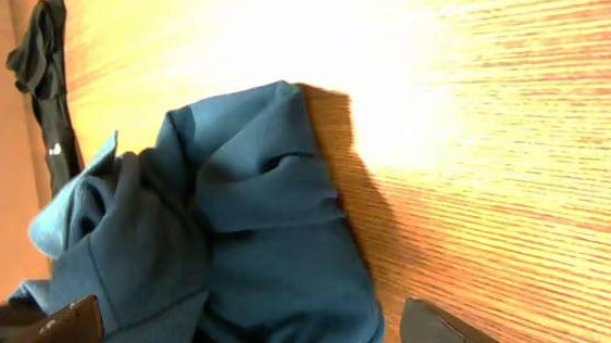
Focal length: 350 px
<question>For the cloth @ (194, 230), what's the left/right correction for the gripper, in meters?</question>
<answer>0.043 meters to the left</answer>
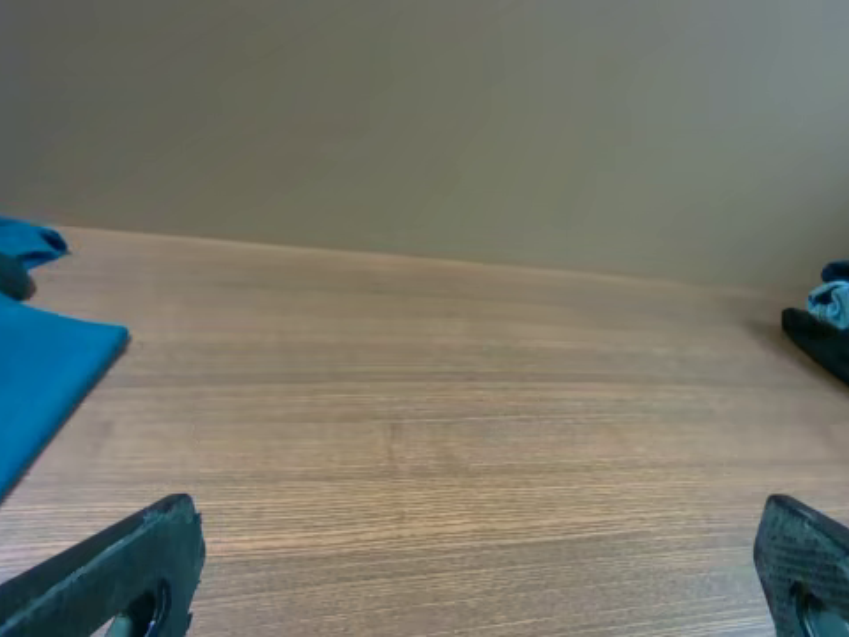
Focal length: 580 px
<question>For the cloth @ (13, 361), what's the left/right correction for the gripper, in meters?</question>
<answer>0.290 meters to the left</answer>
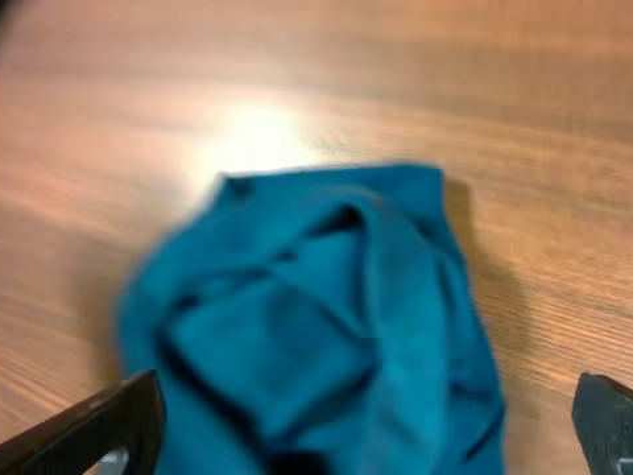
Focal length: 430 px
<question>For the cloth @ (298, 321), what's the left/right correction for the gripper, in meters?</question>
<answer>0.052 meters to the left</answer>
